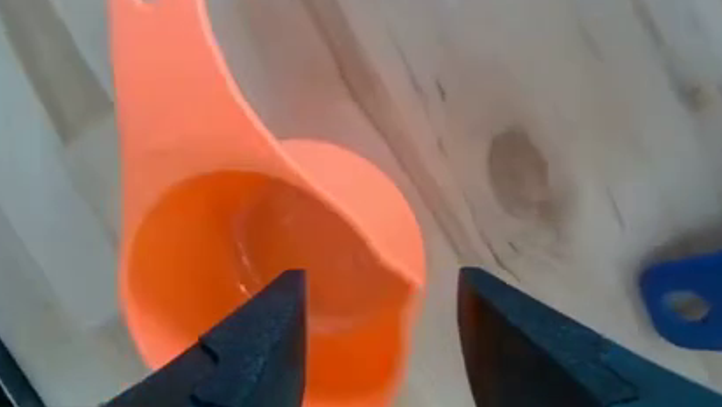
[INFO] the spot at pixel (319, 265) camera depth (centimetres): 19
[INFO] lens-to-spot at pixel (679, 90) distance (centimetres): 16
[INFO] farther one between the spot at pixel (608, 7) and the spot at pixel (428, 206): spot at pixel (428, 206)
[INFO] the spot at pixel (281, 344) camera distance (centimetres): 7
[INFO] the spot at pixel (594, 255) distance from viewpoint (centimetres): 18
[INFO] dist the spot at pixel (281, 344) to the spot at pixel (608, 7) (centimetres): 13
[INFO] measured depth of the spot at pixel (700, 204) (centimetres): 16
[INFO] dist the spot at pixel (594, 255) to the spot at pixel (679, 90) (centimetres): 5
